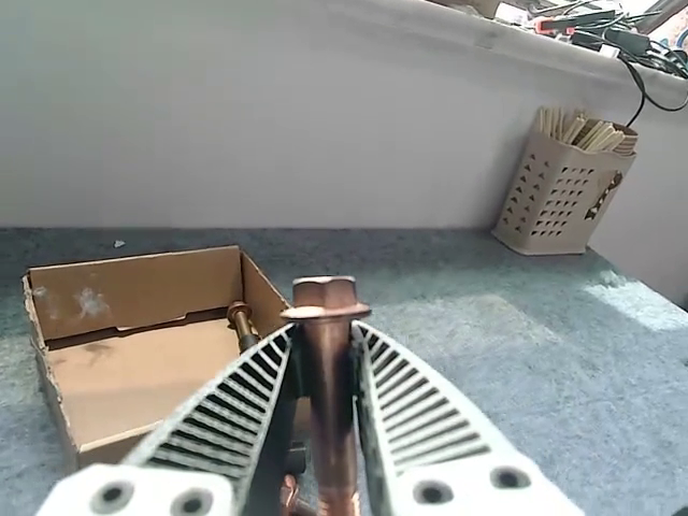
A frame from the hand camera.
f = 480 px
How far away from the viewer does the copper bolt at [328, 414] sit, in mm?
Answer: Close to 104 millimetres.
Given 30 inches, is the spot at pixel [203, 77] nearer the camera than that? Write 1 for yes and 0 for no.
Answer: 1
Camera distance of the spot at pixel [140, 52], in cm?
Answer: That's 41.2 centimetres.
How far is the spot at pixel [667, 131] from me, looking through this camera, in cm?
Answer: It's 76.7 centimetres away.
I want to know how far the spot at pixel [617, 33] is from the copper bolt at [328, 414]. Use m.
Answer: Estimated: 0.816 metres.
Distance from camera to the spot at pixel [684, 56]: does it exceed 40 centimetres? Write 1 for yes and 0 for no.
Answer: 1
